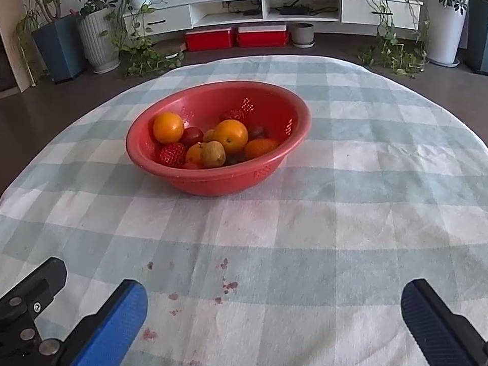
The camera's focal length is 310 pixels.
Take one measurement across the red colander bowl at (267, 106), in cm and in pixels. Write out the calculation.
Physical size ≈ 17.9 cm
Edge pixels: (129, 157), (310, 119)
Size in the image = √((310 - 129)² + (157 - 119)²) = 185 px
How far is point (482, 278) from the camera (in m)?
0.216
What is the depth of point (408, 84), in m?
1.551
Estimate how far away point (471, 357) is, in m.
0.061
